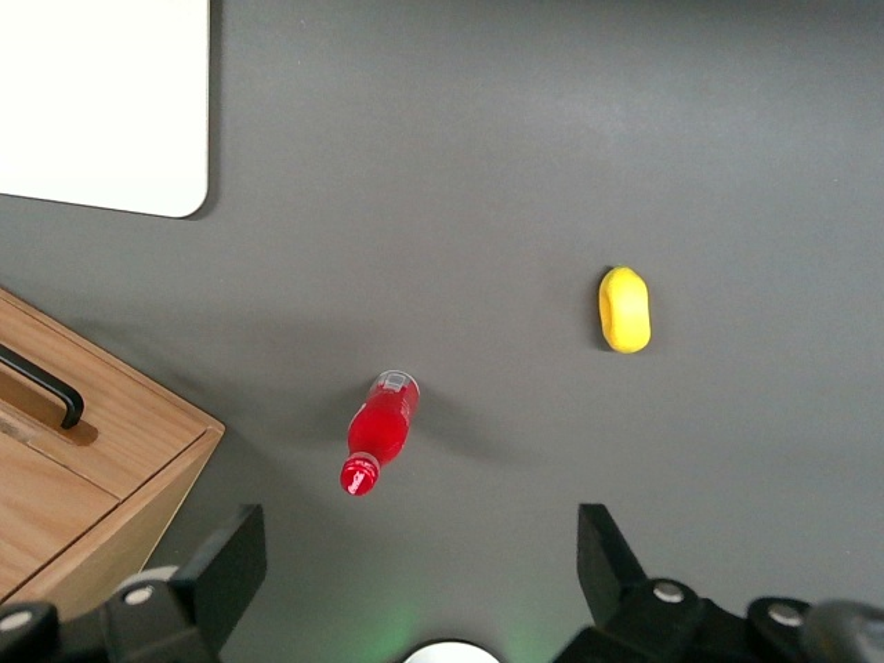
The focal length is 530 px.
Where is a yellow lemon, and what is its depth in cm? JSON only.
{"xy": [625, 308], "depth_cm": 50.2}
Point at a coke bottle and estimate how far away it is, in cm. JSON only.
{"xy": [383, 430], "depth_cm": 45.9}
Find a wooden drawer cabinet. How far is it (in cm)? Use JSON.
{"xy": [69, 457], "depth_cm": 44.2}
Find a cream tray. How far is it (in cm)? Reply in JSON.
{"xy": [101, 101], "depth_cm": 51.3}
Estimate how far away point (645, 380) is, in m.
0.571
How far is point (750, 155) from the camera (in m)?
0.508
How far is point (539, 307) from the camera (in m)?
0.554
